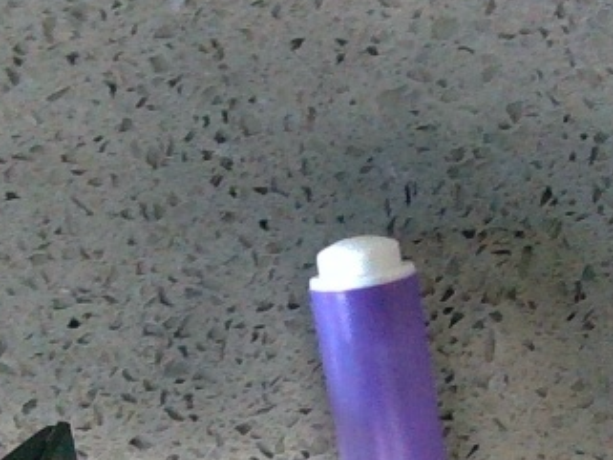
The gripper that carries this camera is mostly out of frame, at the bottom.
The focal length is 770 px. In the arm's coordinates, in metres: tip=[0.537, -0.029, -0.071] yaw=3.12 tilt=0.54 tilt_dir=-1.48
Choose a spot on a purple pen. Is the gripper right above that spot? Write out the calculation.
Purple pen: pixel (365, 289)
Spot straight below the gripper: (372, 447)
Offset right in the image ~ -0.001 m
Offset up in the image ~ 0.022 m
Image right, in the arm's axes = (cos(yaw), sin(yaw)) = (cos(3.12), sin(3.12)) = (-1.000, 0.022)
Image up, in the arm's axes = (-sin(yaw), cos(yaw)) = (-0.022, -1.000)
Move = offset right * image right + offset up * image up = -0.001 * (-1.000, 0.022) + 0.022 * (-0.022, -1.000) = (0.001, -0.022) m
New position = tip + move = (0.537, -0.029) + (0.001, -0.022) = (0.538, -0.051) m
Distance to move = sqrt(0.001**2 + (-0.022)**2) = 0.022 m
Lined up (within 0.02 m)? 0.022 >= 0.02, so no
